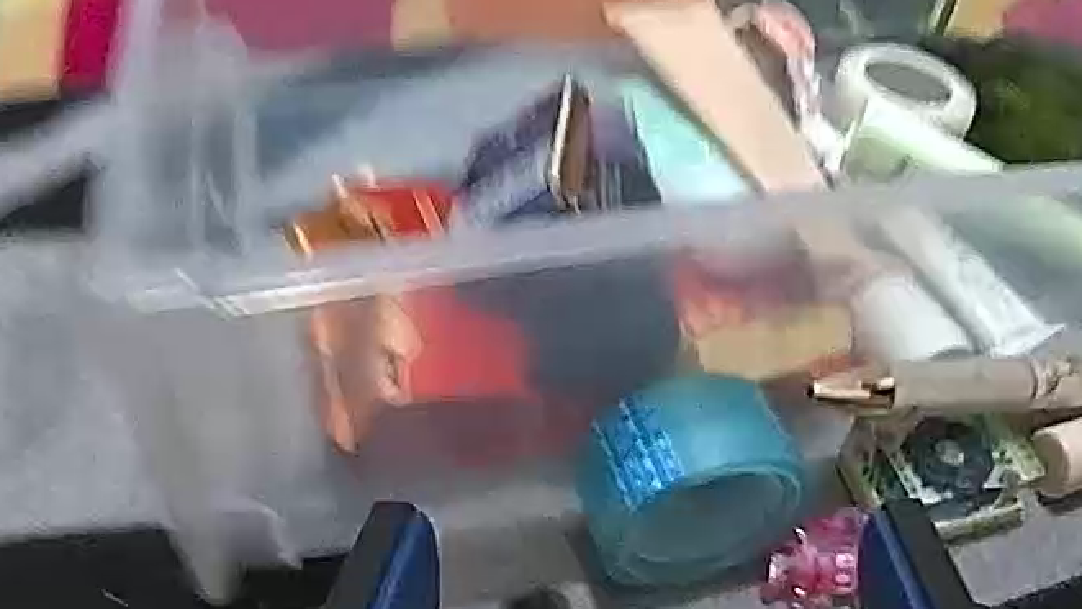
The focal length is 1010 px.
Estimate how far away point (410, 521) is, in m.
0.11
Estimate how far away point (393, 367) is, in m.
0.14
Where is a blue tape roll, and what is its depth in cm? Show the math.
Location: (694, 485)
Opposite edges: (586, 551), (781, 419)
Apparent size = sqrt((781 - 586)**2 + (551 - 419)**2) = 235 px
Physical size ~ 4.0 cm
Distance = focal length * physical size / apparent size = 1010 * 4.0 / 235 = 17.2 cm
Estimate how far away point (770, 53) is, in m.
0.29
